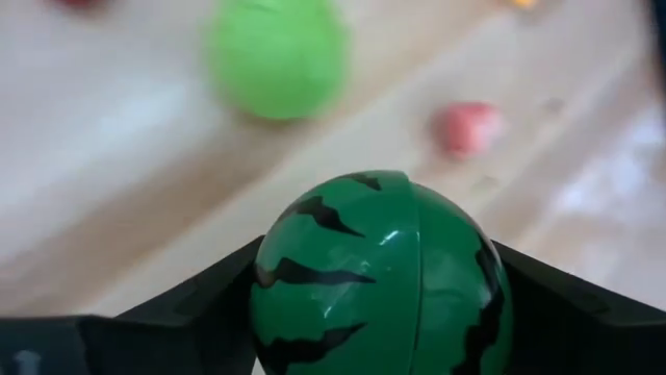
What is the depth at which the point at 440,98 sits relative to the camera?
18.8 cm

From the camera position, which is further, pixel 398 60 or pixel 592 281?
pixel 592 281

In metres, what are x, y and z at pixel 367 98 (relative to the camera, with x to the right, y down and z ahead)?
(0.016, -0.046, 0.169)

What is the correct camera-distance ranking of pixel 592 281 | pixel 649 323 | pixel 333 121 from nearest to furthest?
pixel 649 323 → pixel 333 121 → pixel 592 281

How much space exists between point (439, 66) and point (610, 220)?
0.645ft

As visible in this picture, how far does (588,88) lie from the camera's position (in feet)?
0.786

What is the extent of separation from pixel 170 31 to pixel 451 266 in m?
0.135

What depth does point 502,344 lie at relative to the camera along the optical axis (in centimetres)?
6.8

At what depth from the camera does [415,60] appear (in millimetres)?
179

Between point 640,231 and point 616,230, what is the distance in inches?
1.37

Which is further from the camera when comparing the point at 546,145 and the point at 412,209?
the point at 546,145

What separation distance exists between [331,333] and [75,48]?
134 millimetres

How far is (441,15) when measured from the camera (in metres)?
0.184

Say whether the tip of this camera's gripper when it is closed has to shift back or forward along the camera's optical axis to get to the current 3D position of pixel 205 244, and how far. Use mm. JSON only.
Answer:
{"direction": "forward", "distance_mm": 33}

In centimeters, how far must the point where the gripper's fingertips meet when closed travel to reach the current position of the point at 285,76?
6.4

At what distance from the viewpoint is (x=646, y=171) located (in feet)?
0.908

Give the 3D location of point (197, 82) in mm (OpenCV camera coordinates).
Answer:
(-57, -44, 137)

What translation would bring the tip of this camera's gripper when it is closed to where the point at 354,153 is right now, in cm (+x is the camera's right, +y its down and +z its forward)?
(-0.1, -3.8, 5.8)

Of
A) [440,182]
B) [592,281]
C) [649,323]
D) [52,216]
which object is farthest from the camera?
[592,281]

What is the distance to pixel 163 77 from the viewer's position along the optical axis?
0.433 ft

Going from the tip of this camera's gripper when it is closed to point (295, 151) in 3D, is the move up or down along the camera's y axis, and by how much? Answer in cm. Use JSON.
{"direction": "up", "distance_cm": 3.7}

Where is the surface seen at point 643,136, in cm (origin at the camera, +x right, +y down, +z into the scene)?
(25.0, -4.4, 27.1)

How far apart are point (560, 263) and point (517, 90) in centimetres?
12.7

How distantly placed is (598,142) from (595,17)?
8.9 cm

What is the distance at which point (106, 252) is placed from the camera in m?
0.128

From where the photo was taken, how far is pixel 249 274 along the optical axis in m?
0.082

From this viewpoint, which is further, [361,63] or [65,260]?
[361,63]
